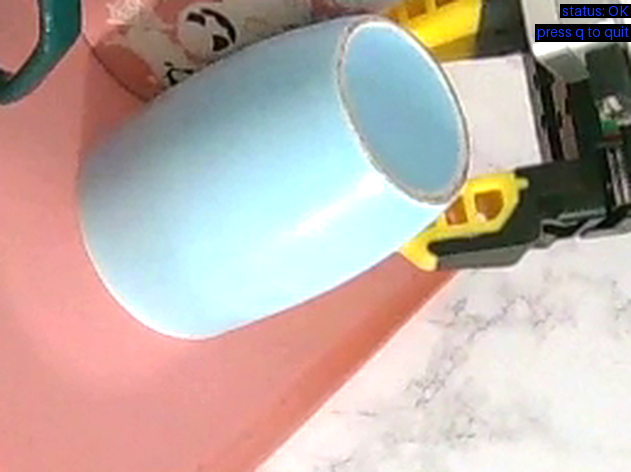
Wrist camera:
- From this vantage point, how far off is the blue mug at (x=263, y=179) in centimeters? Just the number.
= 26.7
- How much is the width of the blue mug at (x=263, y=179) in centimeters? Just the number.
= 7.5
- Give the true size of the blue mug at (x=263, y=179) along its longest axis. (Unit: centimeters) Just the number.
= 12.2
